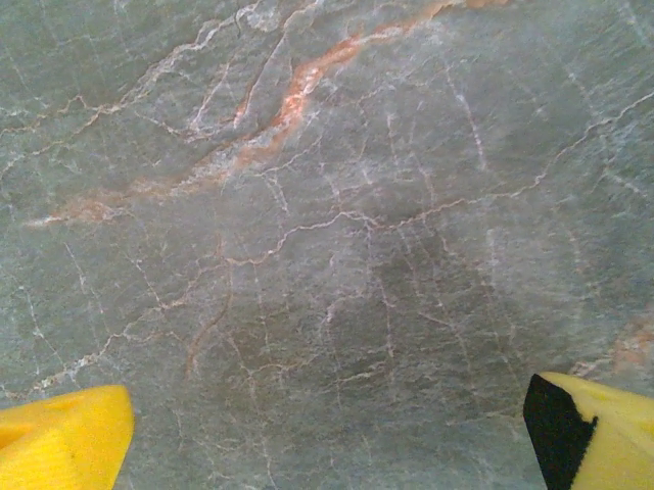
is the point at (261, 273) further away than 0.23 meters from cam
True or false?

false

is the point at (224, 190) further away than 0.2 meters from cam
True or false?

false

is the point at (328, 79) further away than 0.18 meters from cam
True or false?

false

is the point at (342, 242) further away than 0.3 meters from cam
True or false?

false

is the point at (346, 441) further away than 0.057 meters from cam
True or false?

true

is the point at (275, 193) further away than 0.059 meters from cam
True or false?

true

